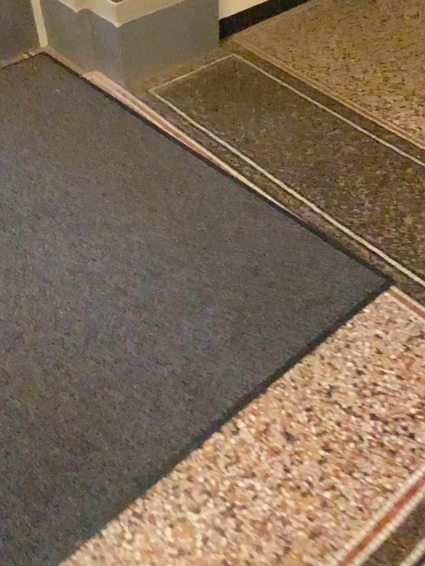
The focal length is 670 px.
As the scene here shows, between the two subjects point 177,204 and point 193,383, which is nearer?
point 193,383

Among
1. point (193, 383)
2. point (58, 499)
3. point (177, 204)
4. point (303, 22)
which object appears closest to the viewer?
point (58, 499)

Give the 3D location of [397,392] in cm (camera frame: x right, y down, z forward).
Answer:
(49, 29, 176)

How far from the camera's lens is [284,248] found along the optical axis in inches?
84.1

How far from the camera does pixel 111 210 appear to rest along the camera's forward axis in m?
2.28

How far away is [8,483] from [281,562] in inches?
25.9

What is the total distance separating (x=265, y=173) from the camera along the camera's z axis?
7.92 ft

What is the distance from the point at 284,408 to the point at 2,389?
0.74 m

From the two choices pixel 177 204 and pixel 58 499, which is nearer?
pixel 58 499

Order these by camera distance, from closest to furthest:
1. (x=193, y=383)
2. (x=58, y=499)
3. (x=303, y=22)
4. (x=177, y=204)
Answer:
(x=58, y=499)
(x=193, y=383)
(x=177, y=204)
(x=303, y=22)

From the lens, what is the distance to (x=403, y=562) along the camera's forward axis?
1477 millimetres

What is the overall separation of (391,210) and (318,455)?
0.98m

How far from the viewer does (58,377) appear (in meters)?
1.82

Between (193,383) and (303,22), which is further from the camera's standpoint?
(303,22)

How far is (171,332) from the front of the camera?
6.28 ft

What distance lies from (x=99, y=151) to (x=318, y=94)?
3.17 ft

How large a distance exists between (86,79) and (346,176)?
1.25 metres

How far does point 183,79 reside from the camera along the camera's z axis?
112 inches

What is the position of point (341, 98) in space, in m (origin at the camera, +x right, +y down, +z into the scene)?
(0.54, -0.78, 2.75)

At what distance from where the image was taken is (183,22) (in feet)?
9.32

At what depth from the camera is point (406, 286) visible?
6.62 ft

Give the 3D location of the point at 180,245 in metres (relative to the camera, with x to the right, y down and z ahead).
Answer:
(-0.10, -0.12, 2.15)

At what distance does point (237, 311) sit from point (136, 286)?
32 centimetres
